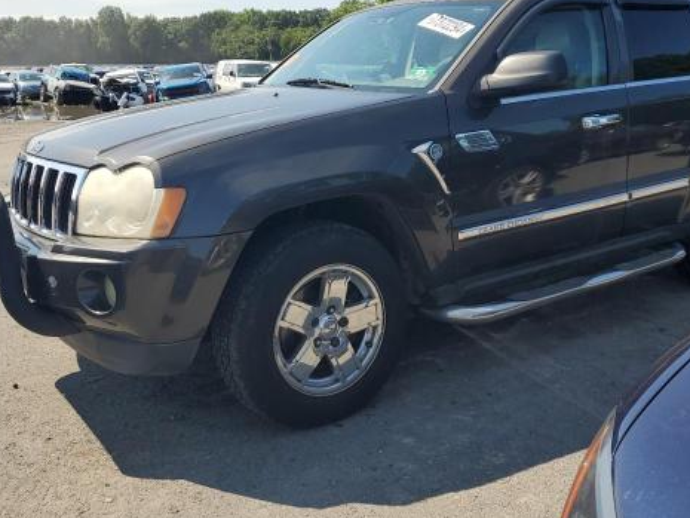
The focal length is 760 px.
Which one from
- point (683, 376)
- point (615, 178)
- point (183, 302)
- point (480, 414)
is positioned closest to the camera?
point (683, 376)

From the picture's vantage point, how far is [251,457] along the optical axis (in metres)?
3.12

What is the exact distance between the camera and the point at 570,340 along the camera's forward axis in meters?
4.22

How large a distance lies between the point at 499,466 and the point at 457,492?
26cm

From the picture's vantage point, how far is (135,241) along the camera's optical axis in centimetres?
282

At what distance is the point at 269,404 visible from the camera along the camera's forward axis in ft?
10.3

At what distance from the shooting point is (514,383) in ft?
12.2

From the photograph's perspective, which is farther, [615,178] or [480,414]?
[615,178]

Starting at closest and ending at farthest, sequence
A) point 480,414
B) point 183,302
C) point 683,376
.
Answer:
point 683,376 → point 183,302 → point 480,414

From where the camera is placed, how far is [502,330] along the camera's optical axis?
4.39 m

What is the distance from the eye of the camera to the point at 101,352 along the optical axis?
301 cm

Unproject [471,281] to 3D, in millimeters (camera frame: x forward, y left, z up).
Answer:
(3592, -595, -104)

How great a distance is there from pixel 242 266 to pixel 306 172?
1.48 ft

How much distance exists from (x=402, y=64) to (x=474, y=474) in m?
2.01

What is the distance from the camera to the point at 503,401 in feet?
11.6

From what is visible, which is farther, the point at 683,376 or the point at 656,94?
the point at 656,94

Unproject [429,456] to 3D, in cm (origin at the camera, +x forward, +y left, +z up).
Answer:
(309, -34, -79)

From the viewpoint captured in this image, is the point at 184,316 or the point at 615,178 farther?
the point at 615,178

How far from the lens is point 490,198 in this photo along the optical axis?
3.52 m

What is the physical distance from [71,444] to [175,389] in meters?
0.60

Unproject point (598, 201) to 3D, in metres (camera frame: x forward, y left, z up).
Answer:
(3.99, -1.34, 0.31)

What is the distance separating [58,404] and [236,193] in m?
1.51

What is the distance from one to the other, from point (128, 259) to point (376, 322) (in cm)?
111
